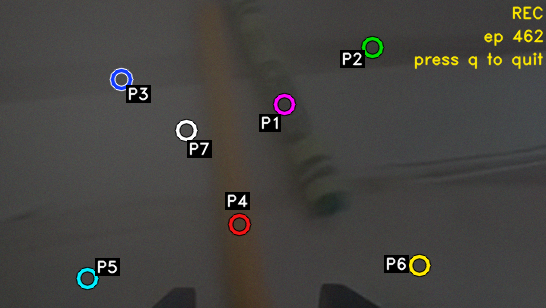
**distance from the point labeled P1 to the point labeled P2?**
2.3 inches

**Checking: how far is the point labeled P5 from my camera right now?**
5.2 inches

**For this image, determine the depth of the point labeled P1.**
7.0 inches

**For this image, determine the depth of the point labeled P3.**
7.1 inches

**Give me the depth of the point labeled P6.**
6.5 inches

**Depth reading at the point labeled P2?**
8.7 inches

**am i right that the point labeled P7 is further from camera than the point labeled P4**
yes

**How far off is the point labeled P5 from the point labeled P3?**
2.8 inches

